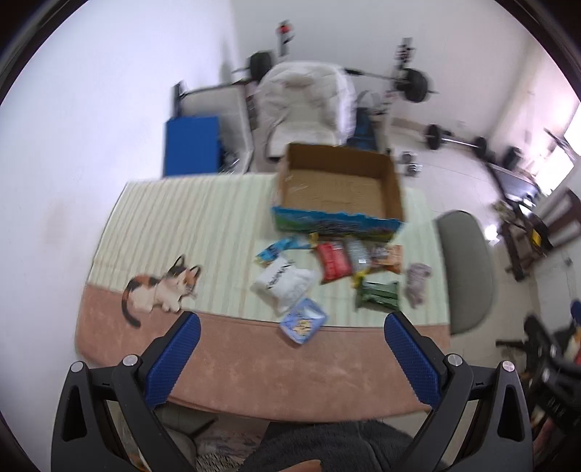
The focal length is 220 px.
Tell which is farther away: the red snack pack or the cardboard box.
cardboard box
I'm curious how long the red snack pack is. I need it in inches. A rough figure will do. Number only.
4
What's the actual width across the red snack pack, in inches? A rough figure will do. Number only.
3
